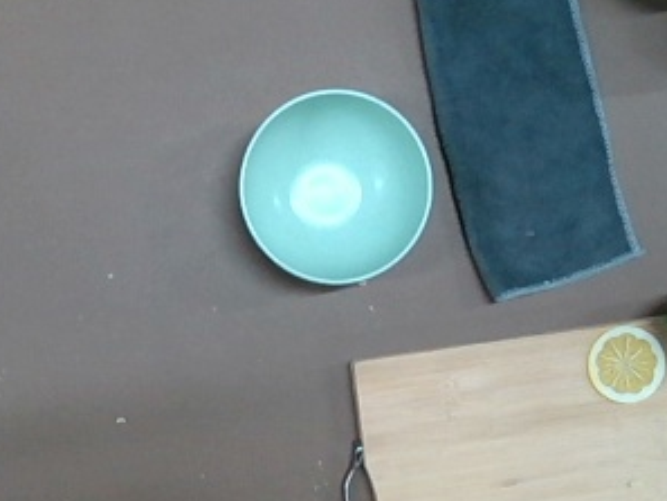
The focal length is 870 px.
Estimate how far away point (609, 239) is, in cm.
65.5
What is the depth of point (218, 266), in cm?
65.2
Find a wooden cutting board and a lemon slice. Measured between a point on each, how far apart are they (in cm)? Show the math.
Wooden cutting board: at (531, 497), depth ~ 65.3 cm
Lemon slice: at (627, 353), depth ~ 64.8 cm
Gap across the image ~ 13.0 cm
Depth gap = 65.3 - 64.8 = 0.5 cm
Total distance = sqrt(gap across the image**2 + depth gap**2) = sqrt(13.0**2 + 0.5**2) = 13.0 cm
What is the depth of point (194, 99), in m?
0.648
